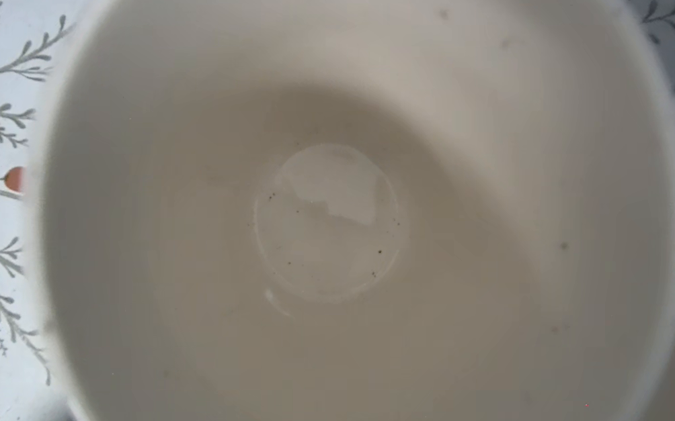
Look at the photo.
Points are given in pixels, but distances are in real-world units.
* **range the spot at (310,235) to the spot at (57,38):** 11.7 centimeters
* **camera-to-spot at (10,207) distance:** 16.1 centimeters
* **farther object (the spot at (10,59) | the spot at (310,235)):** the spot at (10,59)
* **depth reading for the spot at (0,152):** 16.3 centimeters
